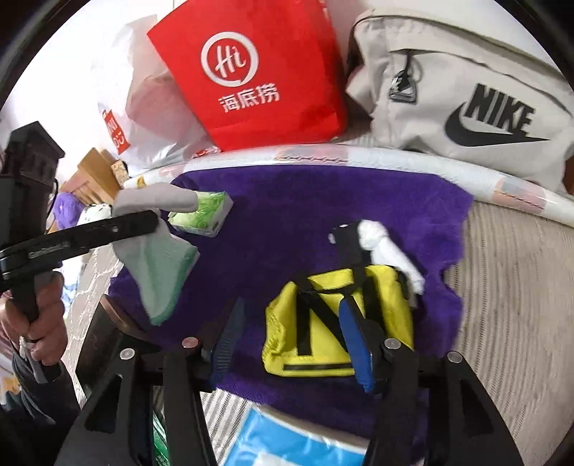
Operator: Find the difference in distance from the camera, pixel column 198, row 189 versus pixel column 287, row 405.
(1) 9 centimeters
(2) 17 centimeters
(3) 32 centimeters
(4) 5 centimeters
Robot: 2
Operator: what is distance of pixel column 348, row 67 to the camera
(1) 34 centimeters
(2) 22 centimeters
Robot: 2
Operator: In terms of distance to the camera, which is greater: pixel column 393, row 94 or pixel column 323, row 118?
(1) pixel column 323, row 118
(2) pixel column 393, row 94
Robot: 1
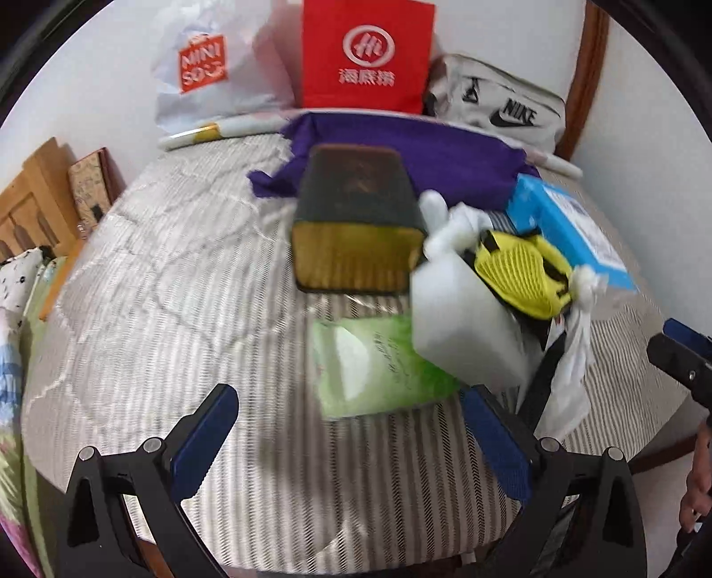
Operator: Find the difference in distance from the camera, pixel column 284, row 177 versus pixel column 522, row 363.
(1) 9 centimeters
(2) 18 centimeters
Robot: 1
Operator: what is distance of pixel column 430, row 148 to the camera
(1) 23 centimeters
(2) 36 centimeters
(3) 55 centimeters
Robot: 2
Operator: In terms of distance to the camera, which is greater: pixel column 245, row 148 or pixel column 506, row 371?
(1) pixel column 506, row 371
(2) pixel column 245, row 148
Robot: 2
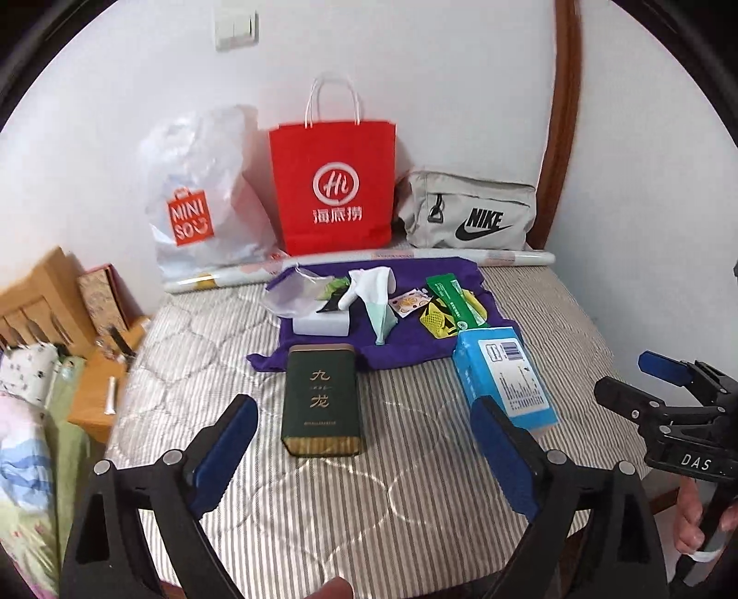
Operator: what is distance of pixel column 370, row 127 to the camera
(1) 68 centimeters
(2) 111 centimeters
(3) 42 centimeters
(4) 26 centimeters
Robot: 3
Operator: In terms of distance to the camera, which is greater: pixel column 418, row 257 or pixel column 187, row 161?
(1) pixel column 418, row 257
(2) pixel column 187, row 161
Robot: 1
